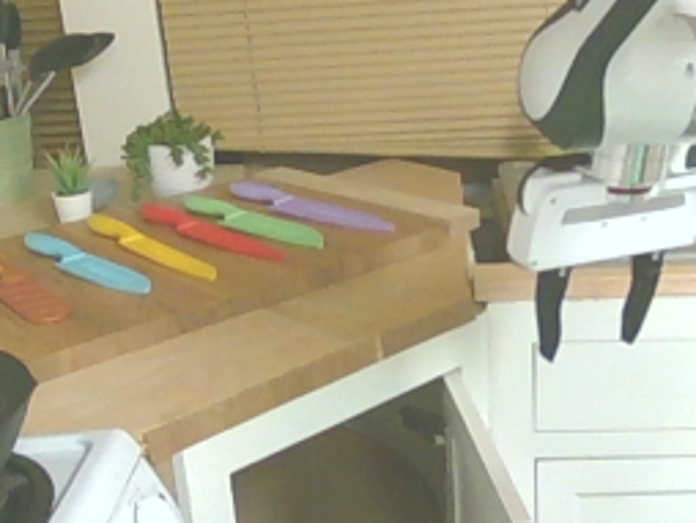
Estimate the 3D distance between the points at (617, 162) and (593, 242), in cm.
7.8
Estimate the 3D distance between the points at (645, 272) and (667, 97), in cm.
25.5
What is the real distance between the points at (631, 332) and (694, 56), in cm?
32.0
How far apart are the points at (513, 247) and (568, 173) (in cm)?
7.8
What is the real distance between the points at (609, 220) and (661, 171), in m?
0.062
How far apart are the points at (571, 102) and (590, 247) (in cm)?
20.8
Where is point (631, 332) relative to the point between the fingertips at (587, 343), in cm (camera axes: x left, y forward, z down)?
-4.3, 0.4, -1.0
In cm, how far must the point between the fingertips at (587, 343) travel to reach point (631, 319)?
4.8
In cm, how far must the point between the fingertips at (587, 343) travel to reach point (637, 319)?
5.2
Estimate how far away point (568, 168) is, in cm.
91.5
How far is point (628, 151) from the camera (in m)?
0.895
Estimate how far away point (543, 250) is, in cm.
92.3
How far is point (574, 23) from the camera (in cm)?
75.1
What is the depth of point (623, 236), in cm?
95.8
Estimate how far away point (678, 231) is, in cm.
98.5
